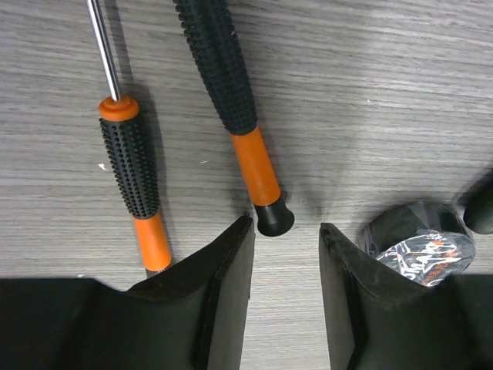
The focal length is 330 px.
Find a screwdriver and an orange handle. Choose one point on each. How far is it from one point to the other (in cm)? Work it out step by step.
Screwdriver: pixel (125, 134), depth ≈ 10.1 cm
Orange handle: pixel (150, 234), depth ≈ 13.2 cm
Gap in the image plane ≈ 3.5 cm
Depth gap = 13.2 − 10.1 = 3.1 cm
Distance = √(gap in the image plane² + depth gap²) = √(3.5² + 3.1²) = 4.7 cm
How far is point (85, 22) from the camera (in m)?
0.089
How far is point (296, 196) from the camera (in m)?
0.143
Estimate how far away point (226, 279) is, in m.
0.086
